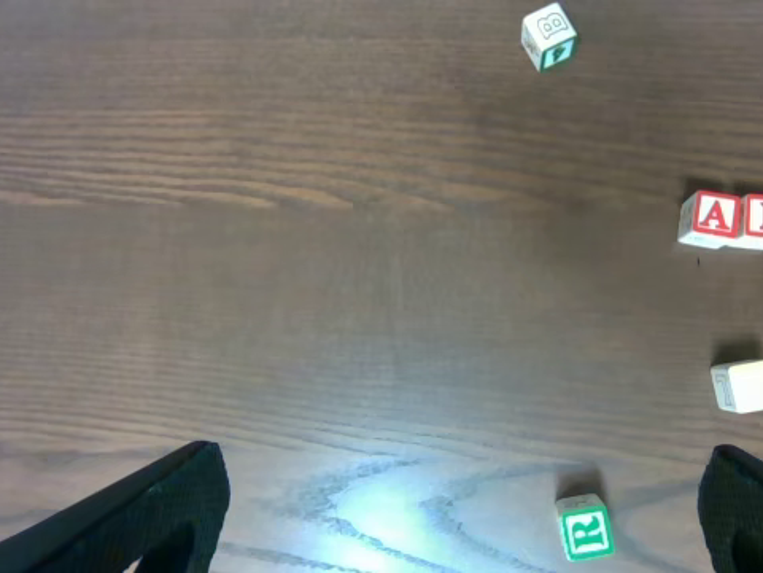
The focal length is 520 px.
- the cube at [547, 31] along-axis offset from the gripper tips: 34.5 centimeters
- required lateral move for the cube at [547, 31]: right
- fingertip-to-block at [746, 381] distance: 29.8 centimeters
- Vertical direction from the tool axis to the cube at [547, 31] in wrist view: up
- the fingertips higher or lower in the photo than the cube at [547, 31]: lower
